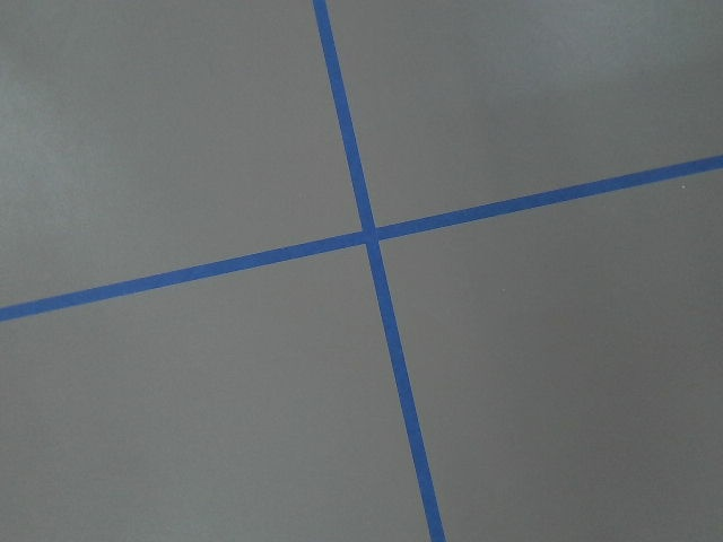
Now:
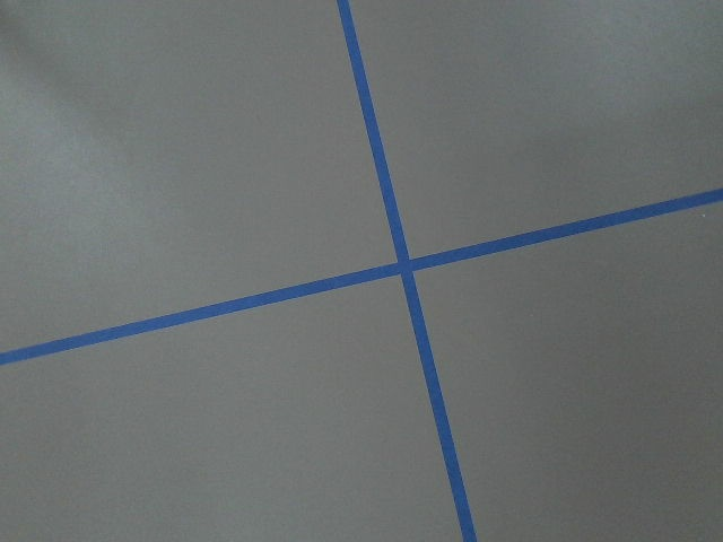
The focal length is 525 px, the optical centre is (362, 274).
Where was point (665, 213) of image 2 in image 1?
[645, 184]
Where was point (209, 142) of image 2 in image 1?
[153, 93]
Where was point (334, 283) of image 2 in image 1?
[293, 253]
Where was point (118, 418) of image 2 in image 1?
[48, 400]
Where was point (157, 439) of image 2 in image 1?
[93, 424]
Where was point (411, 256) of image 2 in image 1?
[377, 225]
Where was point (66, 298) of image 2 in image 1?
out of view
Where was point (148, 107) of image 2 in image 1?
[82, 51]
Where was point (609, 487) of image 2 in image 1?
[579, 469]
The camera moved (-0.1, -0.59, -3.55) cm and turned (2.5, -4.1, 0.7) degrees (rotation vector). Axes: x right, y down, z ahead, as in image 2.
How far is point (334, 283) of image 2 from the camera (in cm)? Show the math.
Match in image 1: (293, 253)
Lens distortion: small
With the camera's turn undone = (293, 253) rotated by (-2.5, 4.1, -0.7) degrees = (331, 277)
Parallax in y = 277 - 283 = -6 px, too small to triangulate
Depth by eye ≈ 43.6 cm
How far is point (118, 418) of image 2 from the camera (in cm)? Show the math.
Match in image 1: (48, 400)
Lens distortion: small
With the camera's turn undone = (48, 400) rotated by (-2.5, 4.1, -0.7) degrees = (95, 423)
Parallax in x = 95 - 118 = -23 px
Pixels from centre = 95 - 362 = -267 px
Depth = (focal length · move right - pixels from centre · move ahead) / parallax = (525 · (-0.1) - (-267) · (-3.55)) / (-23) = (-52.5 - 947.85) / (-23) = -1000.35 / (-23) = 43.5 cm
